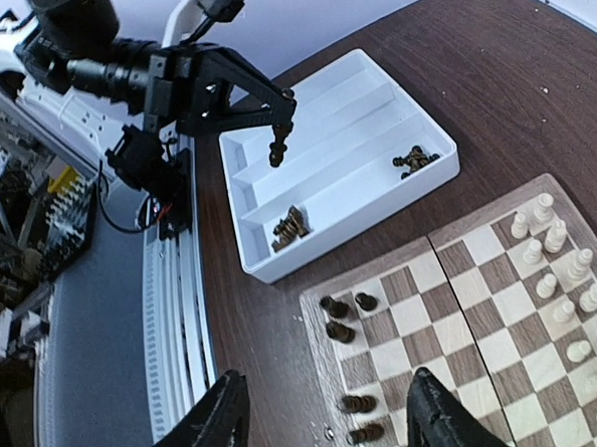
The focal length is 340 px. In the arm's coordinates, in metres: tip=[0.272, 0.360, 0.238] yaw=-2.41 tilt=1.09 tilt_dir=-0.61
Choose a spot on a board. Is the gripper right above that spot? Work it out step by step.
Board: pixel (461, 311)
Going straight down, the gripper lands at: (426, 402)
Gap right in the image ≈ 0.042 m
Gap up in the image ≈ 0.071 m
Image right, in the arm's axes = (cos(yaw), sin(yaw)) = (cos(-2.41), sin(-2.41)) = (-0.744, -0.668)
Image up, in the arm's axes = (-sin(yaw), cos(yaw)) = (0.668, -0.744)
Move = gap right × image right + gap up × image up = 0.042 × (-0.744, -0.668) + 0.071 × (0.668, -0.744) = (0.016, -0.081) m
Target = tip + move = (0.272, 0.360) + (0.016, -0.081) = (0.288, 0.279) m
Length of the move = √(0.016² + (-0.081)²) = 0.083 m
Lined up (within 0.02 m)? 0.083 ≥ 0.02, so no
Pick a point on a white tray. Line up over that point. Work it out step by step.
White tray: pixel (357, 121)
Going straight down, the gripper lands at: (426, 402)
Gap right in the image ≈ -0.036 m
Gap up in the image ≈ 0.359 m
Image right, in the arm's axes = (cos(yaw), sin(yaw)) = (cos(-2.41), sin(-2.41)) = (-0.744, -0.668)
Image up, in the arm's axes = (-sin(yaw), cos(yaw)) = (0.668, -0.744)
Move = gap right × image right + gap up × image up = -0.036 × (-0.744, -0.668) + 0.359 × (0.668, -0.744) = (0.267, -0.243) m
Target = tip + move = (0.272, 0.360) + (0.267, -0.243) = (0.539, 0.117) m
Length of the move = √(0.267² + (-0.243)²) = 0.361 m
Lined up before the move (within 0.02 m)? 0.361 ≥ 0.02, so no
